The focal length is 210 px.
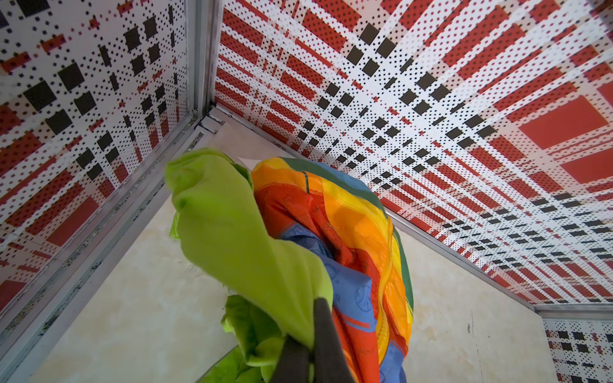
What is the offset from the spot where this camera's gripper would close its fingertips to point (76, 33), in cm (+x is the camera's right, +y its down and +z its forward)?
(-20.8, -18.2, 9.8)

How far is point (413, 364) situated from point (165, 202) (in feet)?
1.794

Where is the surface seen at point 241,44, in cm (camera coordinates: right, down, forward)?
(-11.6, -23.1, 36.5)

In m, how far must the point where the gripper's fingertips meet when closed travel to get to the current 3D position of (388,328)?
0.185

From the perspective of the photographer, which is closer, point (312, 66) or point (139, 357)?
point (139, 357)

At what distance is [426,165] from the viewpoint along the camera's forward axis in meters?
0.463

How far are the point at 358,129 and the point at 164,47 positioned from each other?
34.3 centimetres

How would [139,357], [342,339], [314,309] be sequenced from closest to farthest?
[314,309]
[342,339]
[139,357]

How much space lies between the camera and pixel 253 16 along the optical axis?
326 millimetres

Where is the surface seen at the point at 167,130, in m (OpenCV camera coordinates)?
(-0.286, -0.111, 0.429)

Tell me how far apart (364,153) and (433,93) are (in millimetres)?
175

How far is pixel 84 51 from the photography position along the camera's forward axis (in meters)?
0.205

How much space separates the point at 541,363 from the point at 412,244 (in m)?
0.524

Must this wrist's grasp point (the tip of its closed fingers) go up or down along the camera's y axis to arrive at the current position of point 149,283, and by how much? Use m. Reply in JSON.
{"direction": "down", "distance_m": 0.072}

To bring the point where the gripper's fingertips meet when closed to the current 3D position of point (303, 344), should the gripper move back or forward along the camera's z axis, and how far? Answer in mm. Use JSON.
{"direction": "back", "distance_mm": 27}

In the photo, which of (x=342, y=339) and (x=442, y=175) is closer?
(x=342, y=339)

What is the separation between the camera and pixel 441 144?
16.11 inches

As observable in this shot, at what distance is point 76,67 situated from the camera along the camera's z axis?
0.675ft

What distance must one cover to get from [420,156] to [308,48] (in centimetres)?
29.2

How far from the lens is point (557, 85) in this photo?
0.928 feet

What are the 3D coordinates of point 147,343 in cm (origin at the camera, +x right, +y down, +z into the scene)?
(-21.1, 18.6, 27.7)

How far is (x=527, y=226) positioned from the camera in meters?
0.509

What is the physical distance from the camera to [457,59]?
11.62 inches

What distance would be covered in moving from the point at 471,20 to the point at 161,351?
0.552 meters

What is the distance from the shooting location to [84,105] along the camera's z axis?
0.233 meters

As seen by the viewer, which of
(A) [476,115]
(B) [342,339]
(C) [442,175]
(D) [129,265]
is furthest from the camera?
(C) [442,175]
